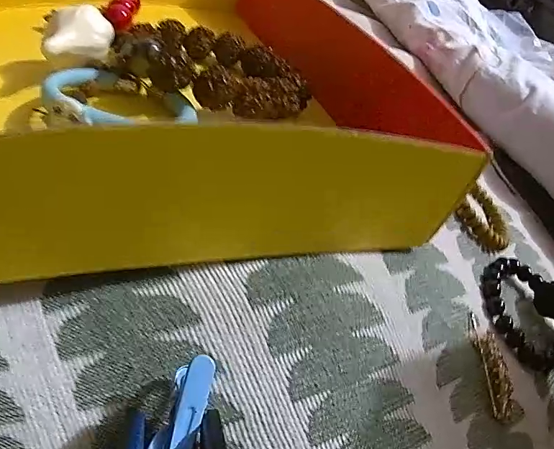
At what distance from the camera does the yellow box at (34,218) appear? If something is missing from the image, reply "can't see it".
0.101 m

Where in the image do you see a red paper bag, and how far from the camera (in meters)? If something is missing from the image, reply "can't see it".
can't see it

